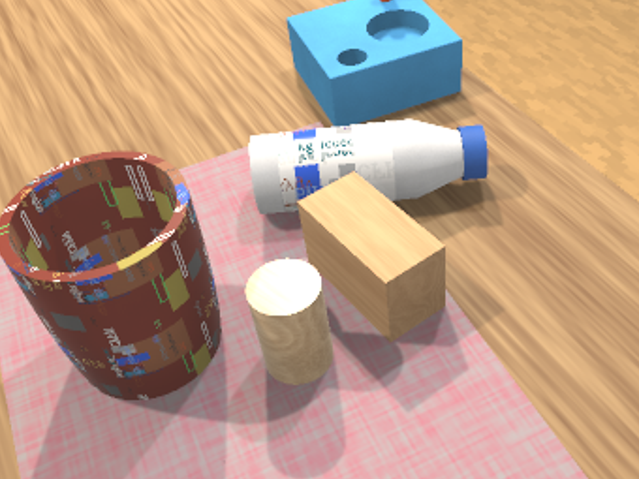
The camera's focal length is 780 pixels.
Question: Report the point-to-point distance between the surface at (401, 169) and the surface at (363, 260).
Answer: roughly 8 cm

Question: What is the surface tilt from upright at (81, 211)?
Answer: roughly 1 deg

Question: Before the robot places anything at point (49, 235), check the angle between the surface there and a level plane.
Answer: roughly 89 deg

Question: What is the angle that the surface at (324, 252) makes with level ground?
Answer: roughly 90 deg

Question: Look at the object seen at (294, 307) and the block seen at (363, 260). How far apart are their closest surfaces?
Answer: roughly 2 cm

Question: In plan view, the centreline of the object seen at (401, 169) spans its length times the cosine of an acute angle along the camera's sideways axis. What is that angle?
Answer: roughly 2 deg

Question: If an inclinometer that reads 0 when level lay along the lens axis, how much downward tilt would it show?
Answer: roughly 44 deg

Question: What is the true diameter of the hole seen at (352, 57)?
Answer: roughly 2 cm

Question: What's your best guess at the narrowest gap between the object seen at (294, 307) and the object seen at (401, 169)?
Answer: roughly 7 cm

